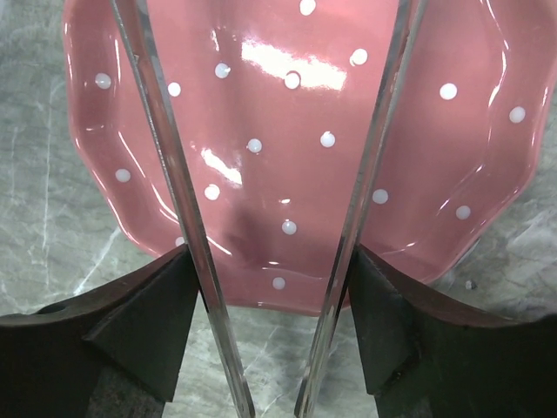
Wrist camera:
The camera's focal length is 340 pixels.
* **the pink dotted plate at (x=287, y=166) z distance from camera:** 0.155 m.
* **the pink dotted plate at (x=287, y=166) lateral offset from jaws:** Right 0.006 m.
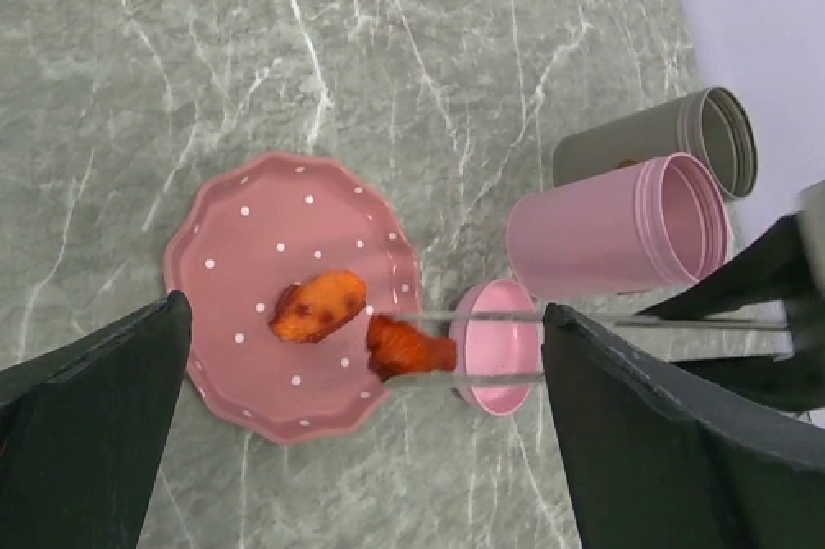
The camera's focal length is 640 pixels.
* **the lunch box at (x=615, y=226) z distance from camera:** 0.504 m.
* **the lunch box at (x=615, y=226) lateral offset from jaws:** Right 0.180 m.
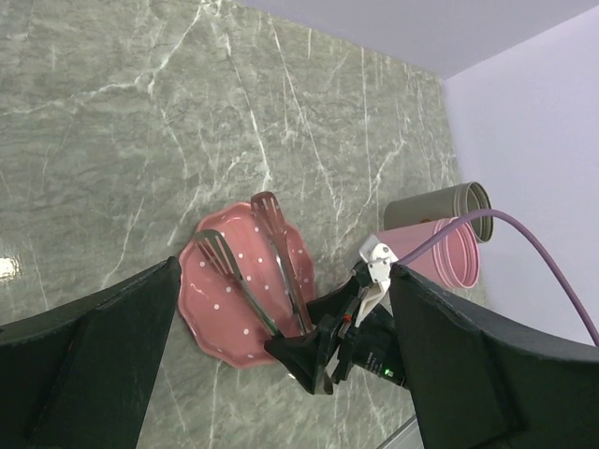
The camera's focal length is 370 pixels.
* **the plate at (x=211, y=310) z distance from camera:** 0.415 m.
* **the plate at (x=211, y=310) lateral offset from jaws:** Left 0.094 m.
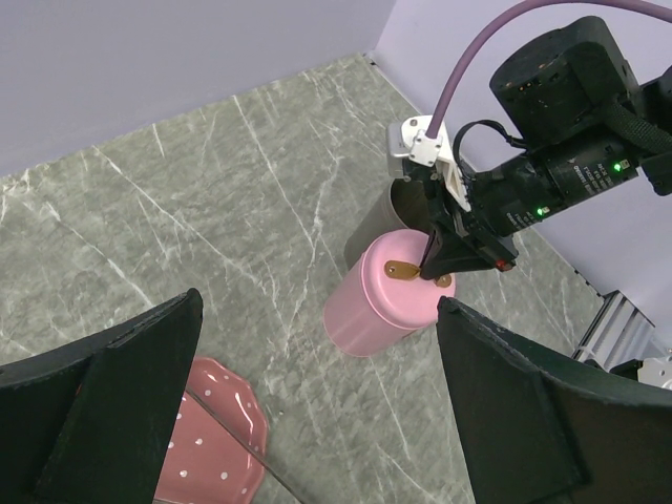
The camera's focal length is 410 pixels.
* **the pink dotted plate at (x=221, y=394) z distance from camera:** 0.470 m.
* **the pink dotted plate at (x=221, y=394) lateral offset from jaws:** Left 0.126 m.
